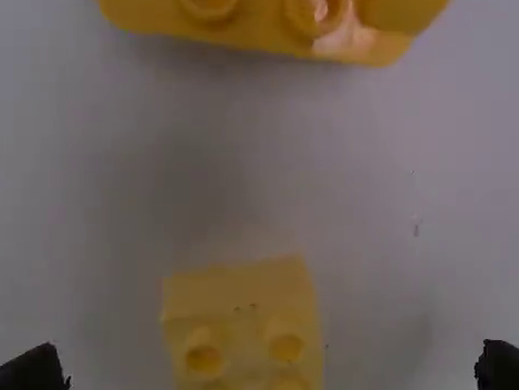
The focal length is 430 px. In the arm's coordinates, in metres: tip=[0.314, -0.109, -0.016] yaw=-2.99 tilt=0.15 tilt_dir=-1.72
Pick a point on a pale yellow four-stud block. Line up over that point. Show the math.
Pale yellow four-stud block: pixel (246, 357)
Where the gripper would land: (272, 367)
Error right in the image ≈ -0.006 m
Error up in the image ≈ 0.007 m
Image right, in the arm's axes = (cos(yaw), sin(yaw)) = (cos(-2.99), sin(-2.99)) = (-0.989, -0.151)
Image up, in the arm's axes = (-sin(yaw), cos(yaw)) = (0.151, -0.989)
Move = error right × image right + error up × image up = -0.006 × (-0.989, -0.151) + 0.007 × (0.151, -0.989) = (0.007, -0.006) m
New position = tip + move = (0.314, -0.109) + (0.007, -0.006) = (0.321, -0.115) m
Distance to move = √(0.007² + (-0.006)²) = 0.009 m
Already lined up (within 0.02 m)? 0.009 < 0.02, so yes
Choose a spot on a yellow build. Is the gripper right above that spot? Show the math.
Yellow build: pixel (283, 12)
Where the gripper would land: (272, 367)
Error right in the image ≈ 0.002 m
Error up in the image ≈ 0.072 m
Image right, in the arm's axes = (cos(yaw), sin(yaw)) = (cos(-2.99), sin(-2.99)) = (-0.989, -0.151)
Image up, in the arm's axes = (-sin(yaw), cos(yaw)) = (0.151, -0.989)
Move = error right × image right + error up × image up = 0.002 × (-0.989, -0.151) + 0.072 × (0.151, -0.989) = (0.009, -0.072) m
New position = tip + move = (0.314, -0.109) + (0.009, -0.072) = (0.323, -0.181) m
Distance to move = √(0.009² + (-0.072)²) = 0.073 m
Lined up (within 0.02 m)? 0.073 ≥ 0.02, so no
